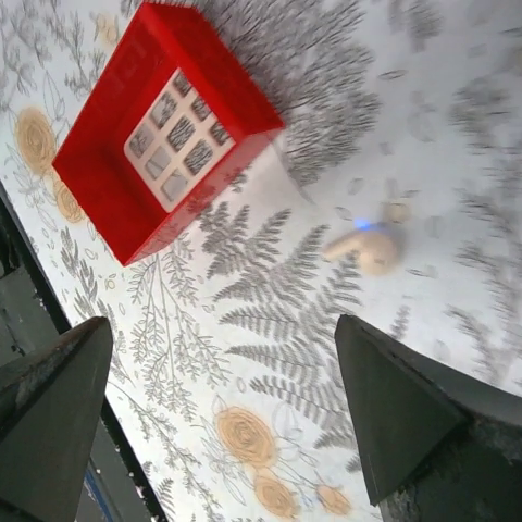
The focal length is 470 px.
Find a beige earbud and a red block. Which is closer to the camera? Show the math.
Beige earbud: at (370, 244), depth ≈ 18.9 cm
Red block: at (143, 171), depth ≈ 24.2 cm
Compare the depths: 18.9 < 24.2
Closer: beige earbud
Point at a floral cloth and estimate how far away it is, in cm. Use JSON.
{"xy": [482, 113], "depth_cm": 15.3}
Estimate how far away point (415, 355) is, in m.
0.10
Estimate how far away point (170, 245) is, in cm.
25.2
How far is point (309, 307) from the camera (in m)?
0.22
